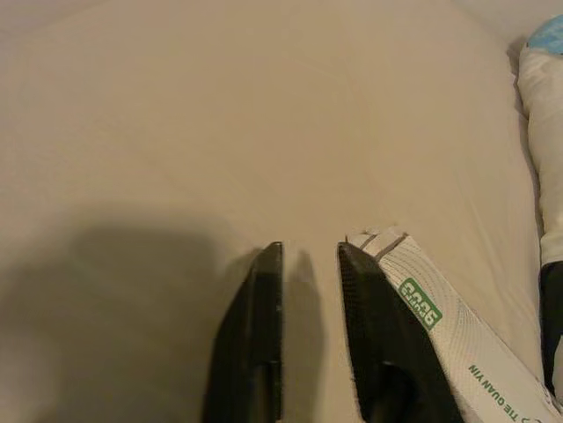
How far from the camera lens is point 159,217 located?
0.120 metres

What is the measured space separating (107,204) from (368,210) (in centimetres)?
12.9

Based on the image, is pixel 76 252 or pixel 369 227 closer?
pixel 76 252

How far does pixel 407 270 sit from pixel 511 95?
1.518 feet

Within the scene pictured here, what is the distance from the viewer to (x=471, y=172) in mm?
304

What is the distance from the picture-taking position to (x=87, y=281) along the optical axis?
0.099 metres

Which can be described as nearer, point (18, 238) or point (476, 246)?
point (18, 238)

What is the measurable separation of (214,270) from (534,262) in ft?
0.873

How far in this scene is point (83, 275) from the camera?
0.325 feet

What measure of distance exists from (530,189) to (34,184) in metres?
0.377

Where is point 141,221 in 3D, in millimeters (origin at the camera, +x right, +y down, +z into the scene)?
(-46, 4, 115)

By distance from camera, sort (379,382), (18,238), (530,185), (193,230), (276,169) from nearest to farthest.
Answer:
(379,382), (18,238), (193,230), (276,169), (530,185)

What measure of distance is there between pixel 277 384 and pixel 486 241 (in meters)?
0.236

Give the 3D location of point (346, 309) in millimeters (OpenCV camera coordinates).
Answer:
(17, 26, 94)

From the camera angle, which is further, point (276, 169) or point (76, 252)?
point (276, 169)

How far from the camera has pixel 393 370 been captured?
0.067 meters

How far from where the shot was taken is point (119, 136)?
13.0 cm

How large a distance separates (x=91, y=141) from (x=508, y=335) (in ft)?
0.775

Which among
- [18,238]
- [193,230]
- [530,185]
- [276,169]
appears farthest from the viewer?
[530,185]

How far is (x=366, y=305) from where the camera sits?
0.254 feet

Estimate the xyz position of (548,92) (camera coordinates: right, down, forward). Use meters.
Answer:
(0.319, -0.141, 0.429)

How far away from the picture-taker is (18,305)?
89 millimetres

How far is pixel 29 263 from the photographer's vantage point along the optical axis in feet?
0.311
